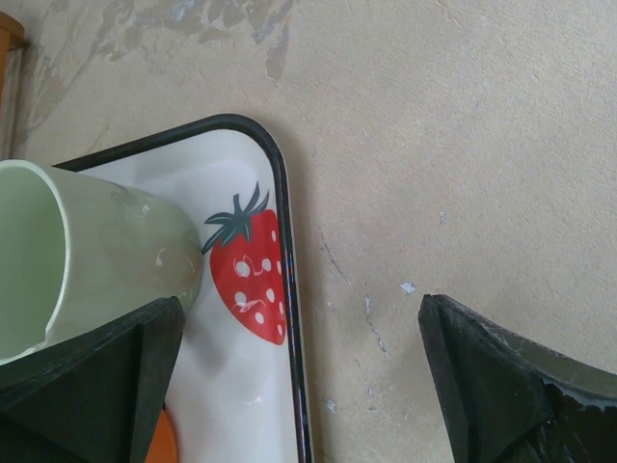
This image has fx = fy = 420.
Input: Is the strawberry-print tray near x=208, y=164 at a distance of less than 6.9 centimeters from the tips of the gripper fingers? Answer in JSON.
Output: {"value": false}
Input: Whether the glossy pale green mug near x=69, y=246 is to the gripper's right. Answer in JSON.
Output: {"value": false}
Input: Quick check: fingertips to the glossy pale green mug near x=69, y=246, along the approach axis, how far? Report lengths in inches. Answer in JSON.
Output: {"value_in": 0.9}
